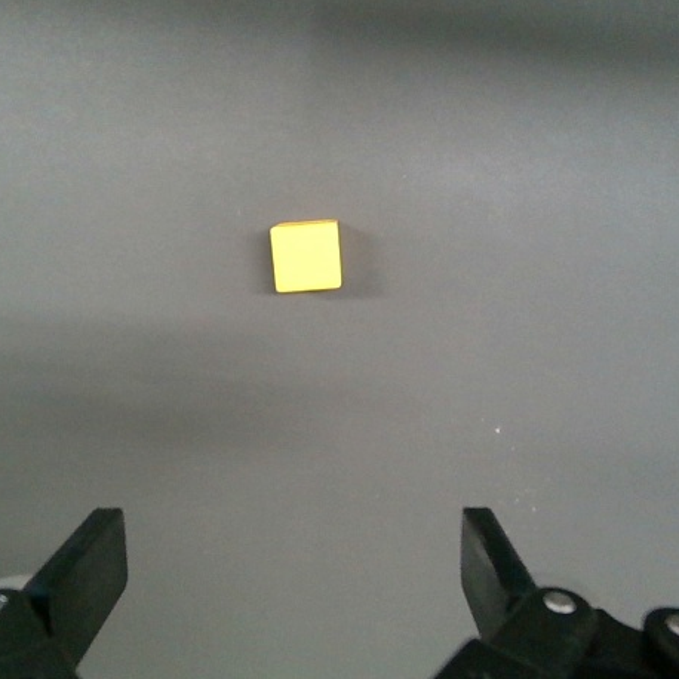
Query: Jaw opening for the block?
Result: 0.051 meters.
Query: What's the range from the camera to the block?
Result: 0.436 meters.
